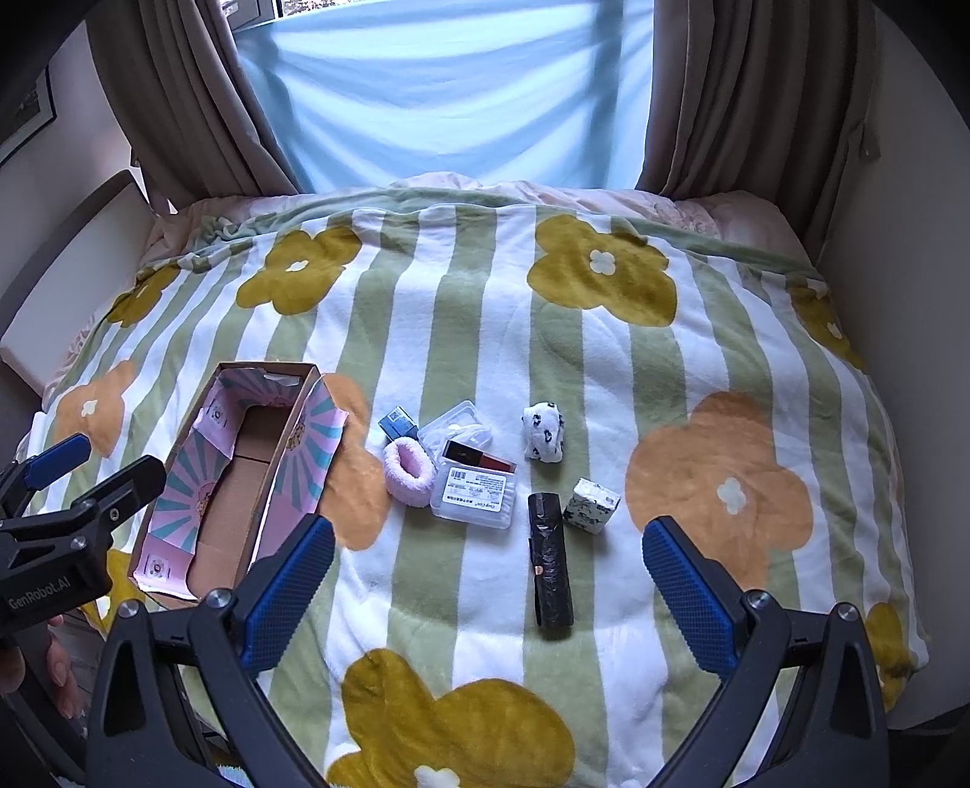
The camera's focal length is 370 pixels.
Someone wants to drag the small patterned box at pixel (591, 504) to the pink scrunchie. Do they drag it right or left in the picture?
Left.

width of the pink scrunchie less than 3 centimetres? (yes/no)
No.

